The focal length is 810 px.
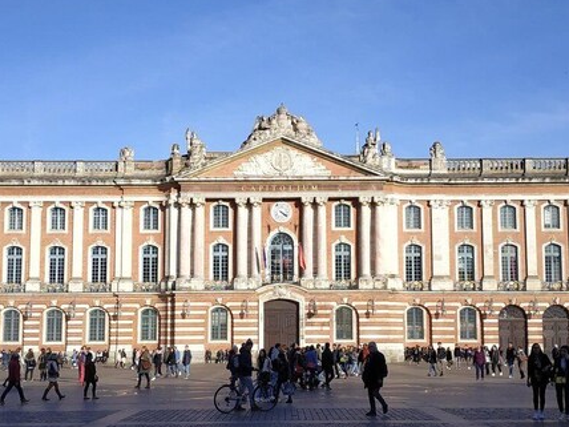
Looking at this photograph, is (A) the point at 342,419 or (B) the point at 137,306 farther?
(B) the point at 137,306

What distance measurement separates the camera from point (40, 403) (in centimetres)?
2541

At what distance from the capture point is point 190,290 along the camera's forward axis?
54.3 metres

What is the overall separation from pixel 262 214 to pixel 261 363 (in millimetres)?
30141

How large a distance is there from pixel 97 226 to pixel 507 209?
2872 centimetres

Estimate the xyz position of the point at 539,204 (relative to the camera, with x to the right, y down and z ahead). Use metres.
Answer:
(17.73, -0.63, 56.95)

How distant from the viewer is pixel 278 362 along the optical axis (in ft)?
81.2

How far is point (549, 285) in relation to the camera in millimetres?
55904

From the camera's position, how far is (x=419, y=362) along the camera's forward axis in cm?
5205

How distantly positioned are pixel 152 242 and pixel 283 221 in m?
9.43

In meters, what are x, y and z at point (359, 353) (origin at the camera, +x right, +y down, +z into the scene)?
(4.23, 7.87, 45.57)

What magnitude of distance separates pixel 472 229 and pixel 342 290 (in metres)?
10.5

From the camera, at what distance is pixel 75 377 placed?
41.7 meters

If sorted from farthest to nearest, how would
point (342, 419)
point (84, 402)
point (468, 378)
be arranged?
1. point (468, 378)
2. point (84, 402)
3. point (342, 419)

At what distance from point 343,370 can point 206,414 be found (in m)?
25.3

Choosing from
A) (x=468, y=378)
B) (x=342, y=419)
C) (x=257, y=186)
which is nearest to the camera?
(x=342, y=419)

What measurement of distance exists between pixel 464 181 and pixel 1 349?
33.8 m

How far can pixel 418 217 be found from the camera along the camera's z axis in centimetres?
5687

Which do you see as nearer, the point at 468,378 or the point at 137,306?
the point at 468,378

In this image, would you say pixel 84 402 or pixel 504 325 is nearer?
pixel 84 402

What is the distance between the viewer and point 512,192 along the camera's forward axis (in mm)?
56950

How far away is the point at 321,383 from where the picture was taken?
34884 millimetres

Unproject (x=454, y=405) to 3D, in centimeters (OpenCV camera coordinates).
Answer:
(486, 550, 2318)
